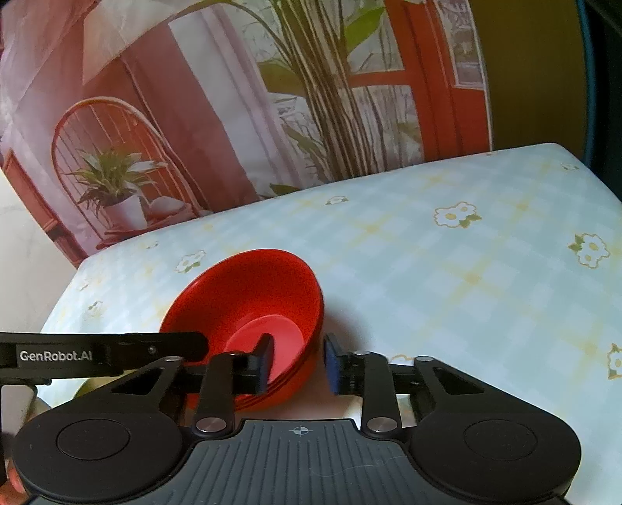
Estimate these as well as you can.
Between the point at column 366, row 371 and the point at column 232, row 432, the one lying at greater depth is the point at column 366, row 371.
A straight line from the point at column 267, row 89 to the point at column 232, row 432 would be 41.7 centimetres long.
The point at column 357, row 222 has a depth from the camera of 29.0 centimetres.
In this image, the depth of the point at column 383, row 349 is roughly 18.4 centimetres.
